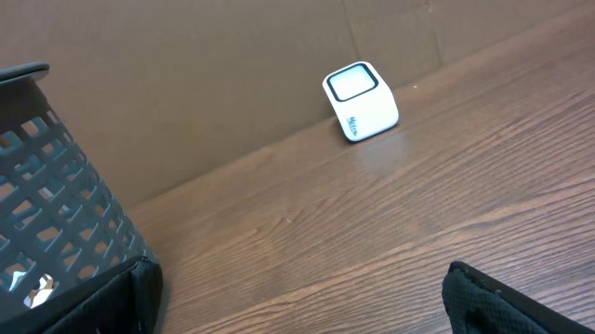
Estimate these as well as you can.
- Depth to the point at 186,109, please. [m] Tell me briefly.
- Measured from the camera, the point at 186,109 is 0.607 m away.
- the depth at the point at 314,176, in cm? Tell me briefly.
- The point at 314,176 has a depth from the camera of 45.9 cm.
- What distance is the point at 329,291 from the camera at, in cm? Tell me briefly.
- The camera is separated from the point at 329,291 by 28.4 cm.
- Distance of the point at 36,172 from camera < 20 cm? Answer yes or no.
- No.
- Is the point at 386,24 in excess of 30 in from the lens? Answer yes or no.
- No.
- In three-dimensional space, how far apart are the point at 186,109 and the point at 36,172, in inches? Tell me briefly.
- The distance from the point at 186,109 to the point at 36,172 is 15.1 in.
